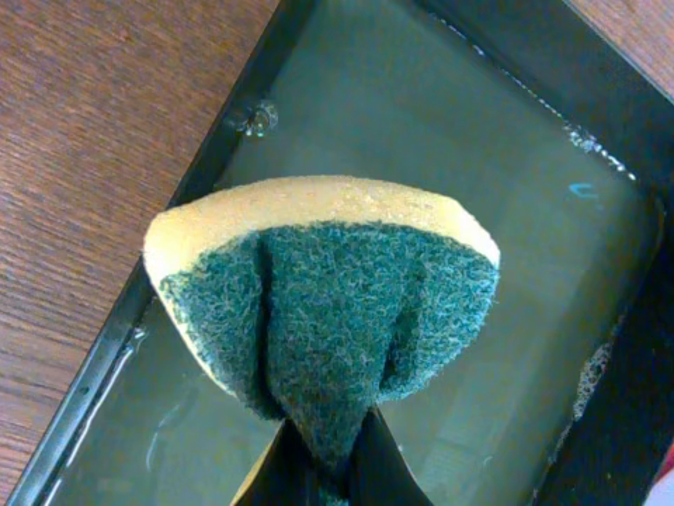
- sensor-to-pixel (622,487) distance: 0.168 metres
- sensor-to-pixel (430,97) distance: 0.163 metres
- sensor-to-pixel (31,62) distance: 0.131 metres
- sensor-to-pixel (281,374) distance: 0.076 metres
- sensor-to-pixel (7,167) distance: 0.132 metres
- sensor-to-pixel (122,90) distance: 0.139 metres
